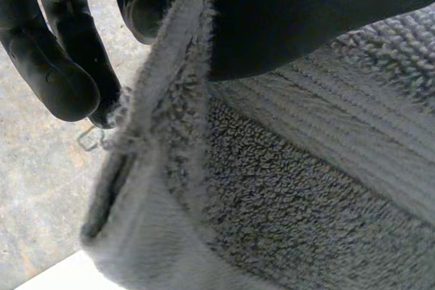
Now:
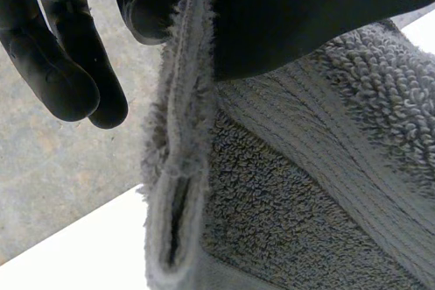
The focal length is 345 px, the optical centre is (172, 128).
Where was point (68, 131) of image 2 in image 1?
[99, 147]
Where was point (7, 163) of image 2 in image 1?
[40, 177]
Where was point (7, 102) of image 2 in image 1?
[41, 117]
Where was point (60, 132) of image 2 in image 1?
[91, 148]
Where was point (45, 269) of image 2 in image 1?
[76, 284]
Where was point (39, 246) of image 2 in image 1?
[69, 260]
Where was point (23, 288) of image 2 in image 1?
out of view
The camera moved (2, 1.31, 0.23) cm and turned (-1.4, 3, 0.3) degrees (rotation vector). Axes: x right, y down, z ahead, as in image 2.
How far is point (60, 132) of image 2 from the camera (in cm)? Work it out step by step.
Same point in image 1: (91, 148)
Lens distortion: small
Without the rotation = (91, 148) rotated by (1.4, -3, -0.3) degrees = (72, 140)
Parallax in x = 72 − 60 = 12 px
Pixels from centre = 72 − 172 = -100 px
Depth = (focal length × move right − pixels from centre × move ahead) / parallax = (345 × 2 − (-100) × 0.23) / 12 = (690 − (-23)) / 12 = 713 / 12 = 59.4 cm
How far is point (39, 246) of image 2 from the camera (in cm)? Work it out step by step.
Same point in image 1: (69, 260)
Lens distortion: small
Without the rotation = (69, 260) rotated by (1.4, -3, -0.3) degrees = (51, 253)
Parallax in x = 51 − 39 = 12 px
Pixels from centre = 51 − 172 = -121 px
Depth = (focal length × move right − pixels from centre × move ahead) / parallax = (345 × 2 − (-121) × 0.23) / 12 = (690 − (-27.83)) / 12 = 717.83 / 12 = 59.8 cm
